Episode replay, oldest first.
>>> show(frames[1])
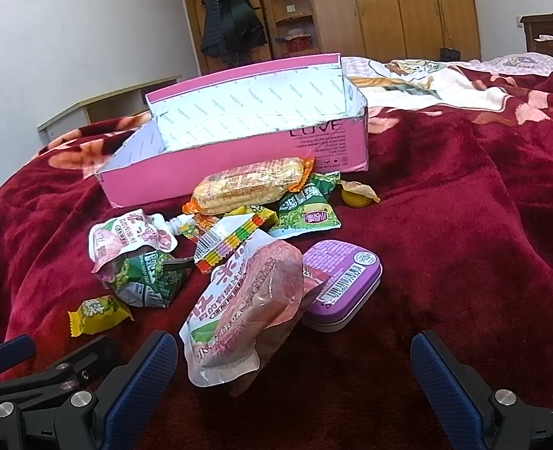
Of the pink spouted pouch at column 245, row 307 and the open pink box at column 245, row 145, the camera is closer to the pink spouted pouch.
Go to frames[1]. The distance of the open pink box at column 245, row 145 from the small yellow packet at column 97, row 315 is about 17.5 centimetres.
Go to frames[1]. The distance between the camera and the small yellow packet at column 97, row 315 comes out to 17.5 centimetres.
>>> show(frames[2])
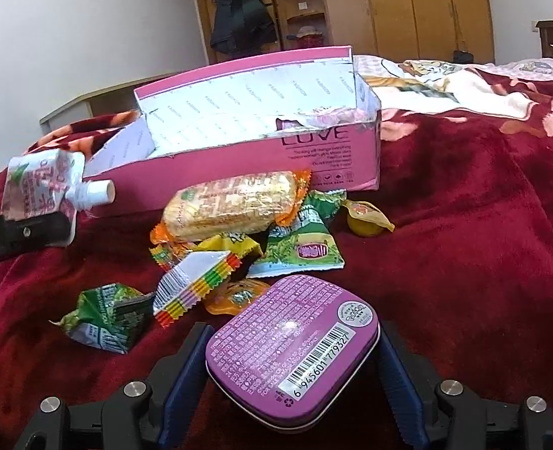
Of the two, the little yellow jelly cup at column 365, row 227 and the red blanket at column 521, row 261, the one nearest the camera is the red blanket.
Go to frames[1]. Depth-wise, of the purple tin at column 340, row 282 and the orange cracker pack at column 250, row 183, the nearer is the purple tin.
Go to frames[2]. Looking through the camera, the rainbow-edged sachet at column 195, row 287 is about 15.1 centimetres away.
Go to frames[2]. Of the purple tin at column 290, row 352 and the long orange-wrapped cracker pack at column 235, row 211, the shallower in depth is the purple tin.
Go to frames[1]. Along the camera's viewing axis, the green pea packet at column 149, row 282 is 19.5 centimetres out.
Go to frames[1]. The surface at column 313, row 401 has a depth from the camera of 12.4 centimetres.
